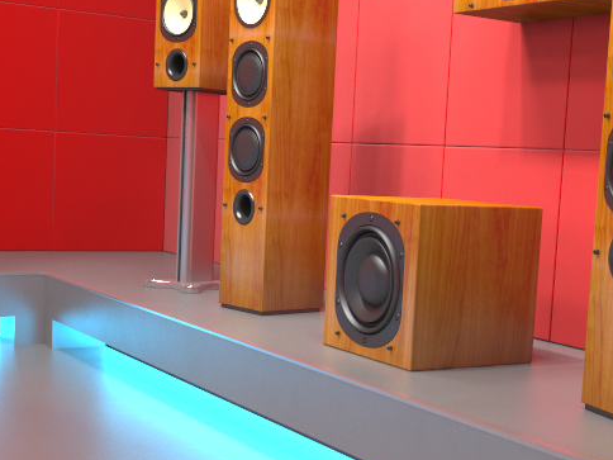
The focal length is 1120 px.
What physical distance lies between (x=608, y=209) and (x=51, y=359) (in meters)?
2.20

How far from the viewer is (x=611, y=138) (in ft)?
6.67

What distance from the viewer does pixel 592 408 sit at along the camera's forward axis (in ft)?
6.78

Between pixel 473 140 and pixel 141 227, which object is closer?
pixel 473 140

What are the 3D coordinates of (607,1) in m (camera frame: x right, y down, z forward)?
(0.68, -0.52, 2.55)

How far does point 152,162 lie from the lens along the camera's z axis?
196 inches

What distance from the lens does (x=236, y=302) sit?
3.22 meters

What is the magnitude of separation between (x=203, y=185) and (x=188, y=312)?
657 mm

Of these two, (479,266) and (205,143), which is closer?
(479,266)

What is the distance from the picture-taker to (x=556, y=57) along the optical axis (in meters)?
2.89

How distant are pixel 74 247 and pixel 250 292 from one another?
73.1 inches

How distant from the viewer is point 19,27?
465 cm

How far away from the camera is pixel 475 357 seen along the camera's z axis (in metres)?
2.48

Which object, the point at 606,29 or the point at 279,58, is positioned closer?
the point at 606,29

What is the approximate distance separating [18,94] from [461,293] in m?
2.77

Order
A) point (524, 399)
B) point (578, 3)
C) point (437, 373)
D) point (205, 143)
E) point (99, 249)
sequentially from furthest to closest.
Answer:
point (99, 249) > point (205, 143) > point (578, 3) > point (437, 373) > point (524, 399)

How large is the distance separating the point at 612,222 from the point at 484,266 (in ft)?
1.60

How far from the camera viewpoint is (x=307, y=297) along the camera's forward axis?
10.6ft

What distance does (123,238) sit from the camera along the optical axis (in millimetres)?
4940

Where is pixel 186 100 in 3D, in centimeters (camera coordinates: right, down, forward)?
(-38, -41, 363)

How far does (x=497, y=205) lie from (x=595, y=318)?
1.64 ft

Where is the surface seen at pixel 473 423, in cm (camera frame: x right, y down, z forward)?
(29, 34, 193)

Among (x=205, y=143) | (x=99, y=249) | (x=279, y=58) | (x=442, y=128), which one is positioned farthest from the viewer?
(x=99, y=249)
